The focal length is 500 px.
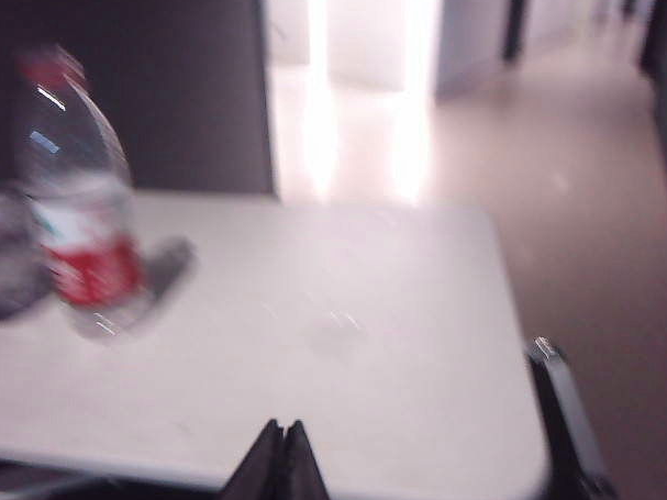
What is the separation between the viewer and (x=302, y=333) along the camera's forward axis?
425 millimetres

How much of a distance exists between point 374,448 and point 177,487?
12.0 cm

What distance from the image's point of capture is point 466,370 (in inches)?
14.78

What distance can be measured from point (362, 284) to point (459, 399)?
0.568ft

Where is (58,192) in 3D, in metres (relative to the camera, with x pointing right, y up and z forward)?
(-0.195, 0.041, 0.357)

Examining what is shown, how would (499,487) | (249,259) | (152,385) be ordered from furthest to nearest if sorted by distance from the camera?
(249,259)
(152,385)
(499,487)

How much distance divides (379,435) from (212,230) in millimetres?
384

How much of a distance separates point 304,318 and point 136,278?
146 millimetres

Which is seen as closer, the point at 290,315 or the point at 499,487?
the point at 499,487

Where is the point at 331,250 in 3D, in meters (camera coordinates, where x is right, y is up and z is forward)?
(-0.002, 0.000, 0.567)

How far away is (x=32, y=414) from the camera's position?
1.145 feet

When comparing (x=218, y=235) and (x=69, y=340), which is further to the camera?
(x=218, y=235)

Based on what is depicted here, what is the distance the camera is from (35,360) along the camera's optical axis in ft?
1.319

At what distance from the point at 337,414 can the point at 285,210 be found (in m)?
0.382

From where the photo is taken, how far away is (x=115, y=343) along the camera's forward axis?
0.421 metres

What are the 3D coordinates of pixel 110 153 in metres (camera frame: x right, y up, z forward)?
(-0.167, 0.072, 0.376)

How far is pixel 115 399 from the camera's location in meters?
0.361

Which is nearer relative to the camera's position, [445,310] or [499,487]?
[499,487]

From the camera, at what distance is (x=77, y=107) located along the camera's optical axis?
35.1 centimetres

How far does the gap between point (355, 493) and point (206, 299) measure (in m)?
0.253

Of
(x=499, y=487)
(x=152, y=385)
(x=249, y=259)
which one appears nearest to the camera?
(x=499, y=487)

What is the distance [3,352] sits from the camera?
414 mm

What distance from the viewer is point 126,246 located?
0.401 meters
